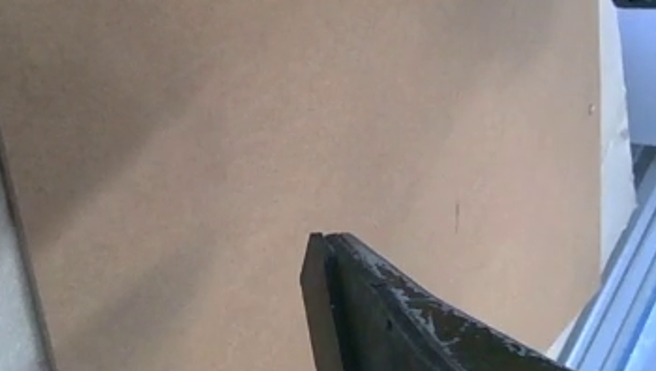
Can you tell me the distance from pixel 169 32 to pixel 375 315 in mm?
92

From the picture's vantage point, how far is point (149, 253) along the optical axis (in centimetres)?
18.3

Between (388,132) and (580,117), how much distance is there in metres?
0.167

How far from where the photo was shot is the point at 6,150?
147mm

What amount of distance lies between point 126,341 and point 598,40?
0.292 meters

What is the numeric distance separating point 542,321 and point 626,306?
11.6 centimetres

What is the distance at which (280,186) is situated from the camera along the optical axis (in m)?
0.218

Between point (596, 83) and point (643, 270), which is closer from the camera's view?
point (596, 83)

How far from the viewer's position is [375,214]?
26.1 cm

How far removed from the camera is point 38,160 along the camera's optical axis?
153mm

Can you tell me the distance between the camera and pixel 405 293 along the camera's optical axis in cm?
11.4

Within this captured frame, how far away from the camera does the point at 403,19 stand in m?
0.253

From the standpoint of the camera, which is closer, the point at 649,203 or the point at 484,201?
the point at 484,201

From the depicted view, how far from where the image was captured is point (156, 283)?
186 millimetres

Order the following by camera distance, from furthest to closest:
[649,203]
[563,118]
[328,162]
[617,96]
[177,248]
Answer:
[649,203]
[617,96]
[563,118]
[328,162]
[177,248]

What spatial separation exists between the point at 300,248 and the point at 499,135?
0.413ft

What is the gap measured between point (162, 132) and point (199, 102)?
0.013m

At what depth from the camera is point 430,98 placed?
0.903ft

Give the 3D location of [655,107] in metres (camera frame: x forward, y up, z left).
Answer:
(0.501, 0.047, -0.186)

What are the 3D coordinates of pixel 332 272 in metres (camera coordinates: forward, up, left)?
(0.139, -0.014, 0.000)

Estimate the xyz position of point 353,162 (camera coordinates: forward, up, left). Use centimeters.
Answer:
(24.5, 0.7, -0.6)

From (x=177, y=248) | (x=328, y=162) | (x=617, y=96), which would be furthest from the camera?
(x=617, y=96)

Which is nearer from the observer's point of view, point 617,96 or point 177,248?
point 177,248
